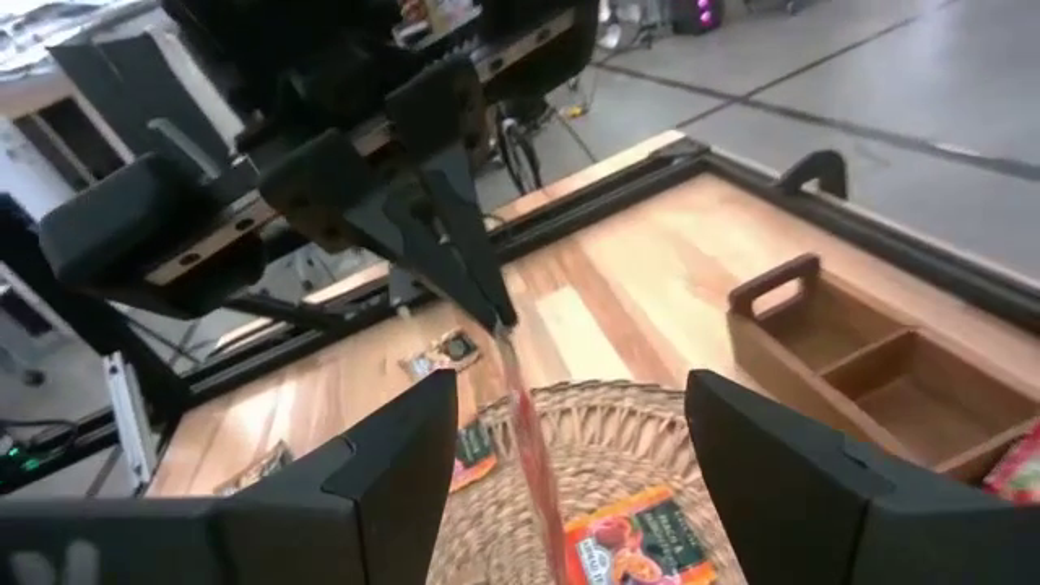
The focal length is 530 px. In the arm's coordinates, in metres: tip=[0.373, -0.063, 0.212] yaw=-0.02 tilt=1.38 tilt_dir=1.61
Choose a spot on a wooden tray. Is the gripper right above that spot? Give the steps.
Wooden tray: at (862, 368)
Spot straight below the gripper: below the picture
Gap right in the picture ≈ 0.141 m
Gap up in the picture ≈ 0.155 m
Picture right, in the arm's axes = (cos(yaw), sin(yaw)) = (cos(-0.02), sin(-0.02)) = (1.000, -0.020)
Picture up, in the arm's axes = (-sin(yaw), cos(yaw)) = (0.020, 1.000)
Move = gap right × picture right + gap up × picture up = 0.141 × (1.000, -0.020) + 0.155 × (0.020, 1.000) = (0.144, 0.152) m
New position = tip + move = (0.373, -0.063) + (0.144, 0.152) = (0.517, 0.089) m
Distance to move = √(0.144² + 0.152²) = 0.209 m
Lined up (within 0.02 m)? 0.209 ≥ 0.02, so no
